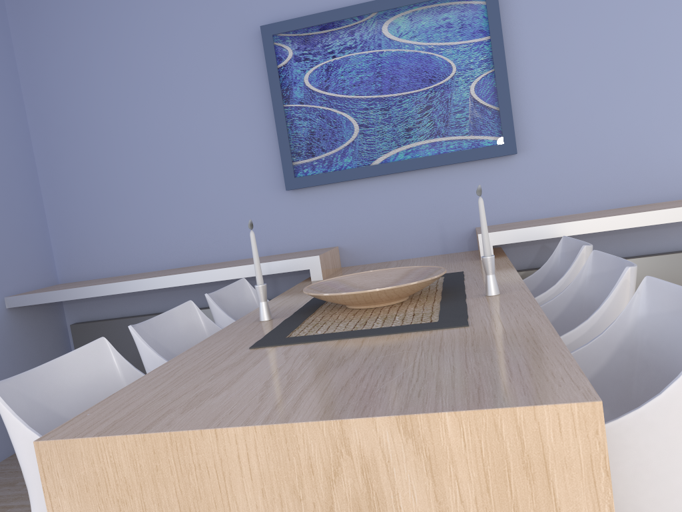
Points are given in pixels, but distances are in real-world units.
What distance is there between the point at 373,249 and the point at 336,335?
1.73 m

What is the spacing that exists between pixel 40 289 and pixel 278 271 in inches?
63.6

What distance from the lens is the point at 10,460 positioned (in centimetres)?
312

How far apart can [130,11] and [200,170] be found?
3.30 ft

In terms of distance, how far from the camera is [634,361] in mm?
1433

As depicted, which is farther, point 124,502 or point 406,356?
point 406,356

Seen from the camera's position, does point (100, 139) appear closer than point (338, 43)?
No

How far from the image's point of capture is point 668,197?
9.77 feet

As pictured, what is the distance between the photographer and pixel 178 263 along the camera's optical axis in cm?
356

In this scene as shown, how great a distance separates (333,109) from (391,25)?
0.52 m

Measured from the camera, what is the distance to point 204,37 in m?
3.36

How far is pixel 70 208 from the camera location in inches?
144

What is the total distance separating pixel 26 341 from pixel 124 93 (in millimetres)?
1555

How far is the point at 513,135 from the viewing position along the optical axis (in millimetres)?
3024

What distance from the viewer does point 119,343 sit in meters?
3.61

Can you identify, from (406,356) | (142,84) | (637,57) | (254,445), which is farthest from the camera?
(142,84)

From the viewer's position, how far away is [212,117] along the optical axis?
3.41 meters

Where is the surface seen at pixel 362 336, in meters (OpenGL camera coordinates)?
(0.06, -0.21, -1.55)

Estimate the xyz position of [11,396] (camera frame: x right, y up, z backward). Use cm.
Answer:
(-78, -33, -140)

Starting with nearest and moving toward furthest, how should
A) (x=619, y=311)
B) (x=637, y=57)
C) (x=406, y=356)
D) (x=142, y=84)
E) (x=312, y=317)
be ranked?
(x=406, y=356) → (x=619, y=311) → (x=312, y=317) → (x=637, y=57) → (x=142, y=84)

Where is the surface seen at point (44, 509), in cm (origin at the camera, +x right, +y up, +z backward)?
(-66, -56, -131)

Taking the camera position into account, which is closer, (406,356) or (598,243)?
(406,356)

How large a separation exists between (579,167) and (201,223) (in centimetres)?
212
